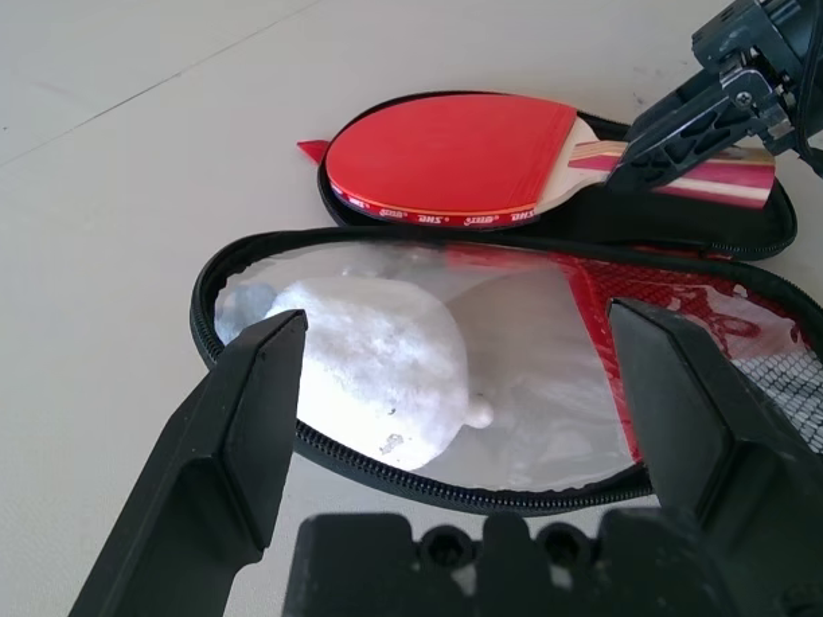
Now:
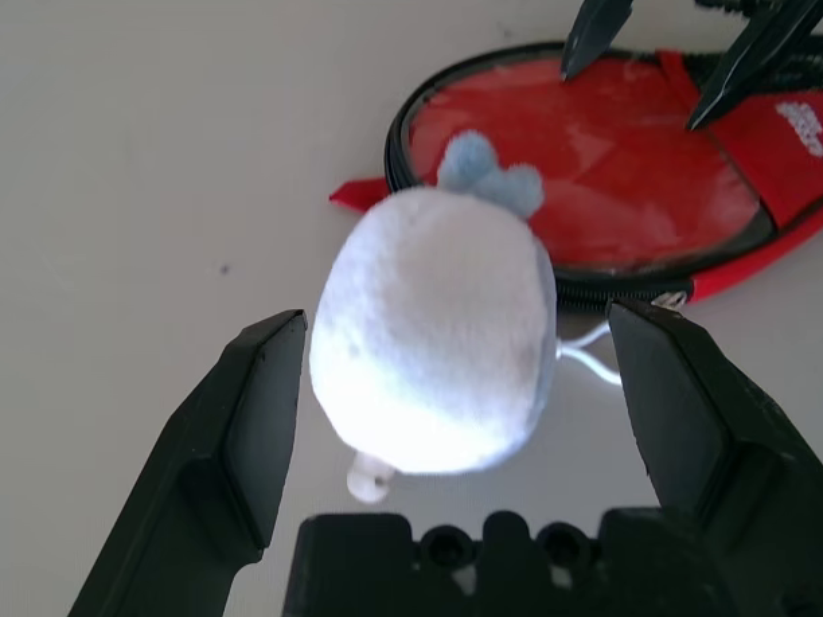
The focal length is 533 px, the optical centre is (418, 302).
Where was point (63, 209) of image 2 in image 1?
[252, 218]
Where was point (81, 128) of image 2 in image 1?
[270, 155]
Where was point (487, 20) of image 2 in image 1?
[622, 86]
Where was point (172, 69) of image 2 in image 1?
[344, 112]
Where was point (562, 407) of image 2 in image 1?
hidden
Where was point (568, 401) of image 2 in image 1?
hidden
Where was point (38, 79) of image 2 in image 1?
[241, 114]
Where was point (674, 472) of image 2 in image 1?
on the gripper
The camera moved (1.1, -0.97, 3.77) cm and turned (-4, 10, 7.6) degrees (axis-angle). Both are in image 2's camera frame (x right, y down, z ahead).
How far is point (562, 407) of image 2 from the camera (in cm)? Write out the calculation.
Match in image 1: hidden, so can't triangulate
Depth by eye ≈ 20.2 cm
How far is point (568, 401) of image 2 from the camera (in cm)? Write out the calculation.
Match in image 1: hidden, so can't triangulate
Depth by eye ≈ 20.4 cm
